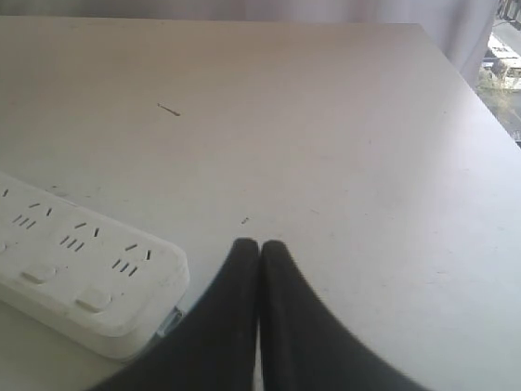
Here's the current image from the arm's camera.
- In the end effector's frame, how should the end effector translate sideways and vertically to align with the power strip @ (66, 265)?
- 9.8 centimetres to the left / 6.7 centimetres down
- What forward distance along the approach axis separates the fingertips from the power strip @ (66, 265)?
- 10.2 centimetres
